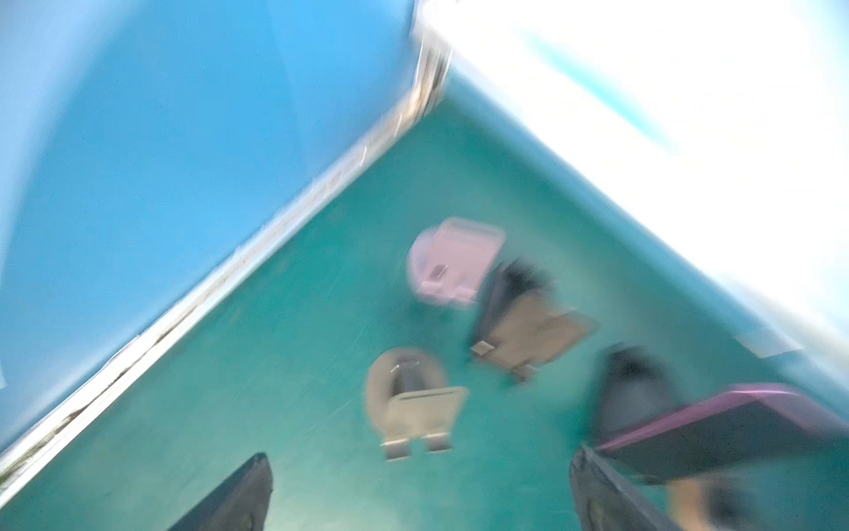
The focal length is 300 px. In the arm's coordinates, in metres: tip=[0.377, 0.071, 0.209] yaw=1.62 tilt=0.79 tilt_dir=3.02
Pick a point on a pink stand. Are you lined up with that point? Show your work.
Pink stand: at (452, 260)
Spot straight below the gripper: (379, 419)
Error right in the picture ≈ 0.062 m
Error up in the picture ≈ 0.134 m
Picture right, in the arm's axes = (cos(yaw), sin(yaw)) = (cos(1.62), sin(1.62)) = (-0.049, 0.999)
Picture up, in the arm's axes = (-sin(yaw), cos(yaw)) = (-0.999, -0.049)
Move = error right · picture right + error up · picture up = 0.062 · (-0.049, 0.999) + 0.134 · (-0.999, -0.049) = (-0.137, 0.055) m
Goal = tip + move = (0.377, 0.071) + (-0.137, 0.055) = (0.240, 0.126) m
Length of the move = √((-0.137)² + 0.055²) = 0.148 m
Lined up (within 0.02 m)? 0.148 ≥ 0.02, so no
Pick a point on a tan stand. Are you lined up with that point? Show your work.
Tan stand: at (414, 404)
Spot straight below the gripper: (379, 419)
Error right in the picture ≈ 0.021 m
Error up in the picture ≈ 0.015 m
Picture right, in the arm's axes = (cos(yaw), sin(yaw)) = (cos(1.62), sin(1.62)) = (-0.049, 0.999)
Picture up, in the arm's axes = (-sin(yaw), cos(yaw)) = (-0.999, -0.049)
Move = error right · picture right + error up · picture up = 0.021 · (-0.049, 0.999) + 0.015 · (-0.999, -0.049) = (-0.016, 0.020) m
Goal = tip + move = (0.377, 0.071) + (-0.016, 0.020) = (0.361, 0.091) m
Length of the move = √((-0.016)² + 0.020²) = 0.026 m
Lined up (within 0.02 m)? 0.026 ≥ 0.02, so no
